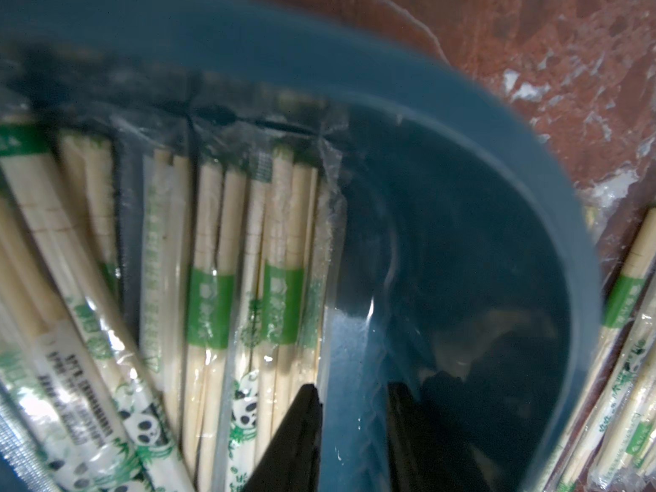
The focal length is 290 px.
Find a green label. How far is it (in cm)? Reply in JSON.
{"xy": [626, 290], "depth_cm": 13.7}
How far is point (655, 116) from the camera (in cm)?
11.3
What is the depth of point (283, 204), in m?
0.082
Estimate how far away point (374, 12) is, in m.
0.081
